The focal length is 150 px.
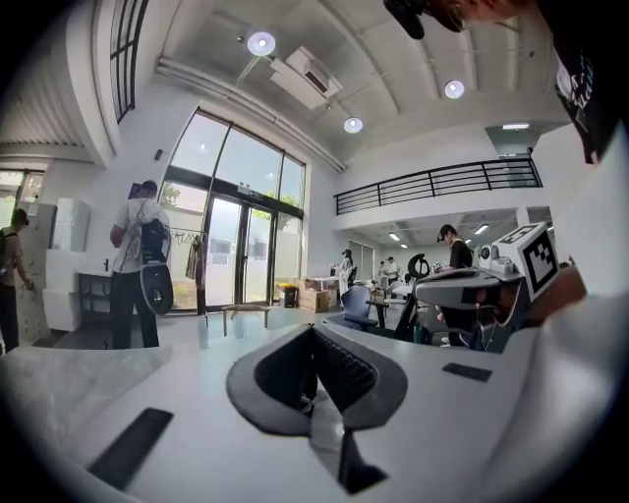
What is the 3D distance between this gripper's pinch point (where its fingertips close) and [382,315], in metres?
1.52

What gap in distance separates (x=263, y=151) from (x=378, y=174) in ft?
11.08

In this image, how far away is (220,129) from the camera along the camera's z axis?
247.1 centimetres

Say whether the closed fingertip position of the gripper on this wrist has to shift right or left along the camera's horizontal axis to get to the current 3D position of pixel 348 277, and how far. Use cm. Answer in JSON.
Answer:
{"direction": "right", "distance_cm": 88.7}

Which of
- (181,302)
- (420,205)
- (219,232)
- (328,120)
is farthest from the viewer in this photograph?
(328,120)

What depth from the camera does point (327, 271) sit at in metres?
4.48

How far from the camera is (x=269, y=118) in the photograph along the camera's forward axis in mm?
2823

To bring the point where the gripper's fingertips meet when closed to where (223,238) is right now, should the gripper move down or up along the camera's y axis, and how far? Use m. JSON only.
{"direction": "up", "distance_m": 0.327}

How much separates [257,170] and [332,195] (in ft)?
8.61

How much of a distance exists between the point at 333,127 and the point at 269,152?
8.022 ft

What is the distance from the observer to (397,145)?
3584mm

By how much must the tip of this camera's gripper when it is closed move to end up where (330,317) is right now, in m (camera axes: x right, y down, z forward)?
(0.230, 0.746, 1.586)

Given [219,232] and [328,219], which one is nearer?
[219,232]

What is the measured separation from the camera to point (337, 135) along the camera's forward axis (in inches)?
172.36

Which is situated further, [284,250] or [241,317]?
[284,250]

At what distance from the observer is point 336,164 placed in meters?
4.68

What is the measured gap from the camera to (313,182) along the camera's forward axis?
13.923 feet

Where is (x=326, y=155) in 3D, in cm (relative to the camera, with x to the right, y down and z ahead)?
(51.3, -314.7, 431.3)

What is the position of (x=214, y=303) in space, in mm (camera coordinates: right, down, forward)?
(-1853, 987, 2480)

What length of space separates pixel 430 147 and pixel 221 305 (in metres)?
6.45

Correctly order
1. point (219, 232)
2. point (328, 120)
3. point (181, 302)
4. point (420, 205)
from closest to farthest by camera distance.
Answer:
point (181, 302) < point (219, 232) < point (420, 205) < point (328, 120)

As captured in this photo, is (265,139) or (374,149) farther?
(374,149)

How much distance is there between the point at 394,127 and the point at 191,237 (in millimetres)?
6188

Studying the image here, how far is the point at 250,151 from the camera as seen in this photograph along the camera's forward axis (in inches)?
121.07

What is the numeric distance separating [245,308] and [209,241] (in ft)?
6.64

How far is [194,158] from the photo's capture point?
2151 millimetres

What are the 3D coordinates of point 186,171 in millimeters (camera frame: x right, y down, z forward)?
(-2310, -1498, 2054)
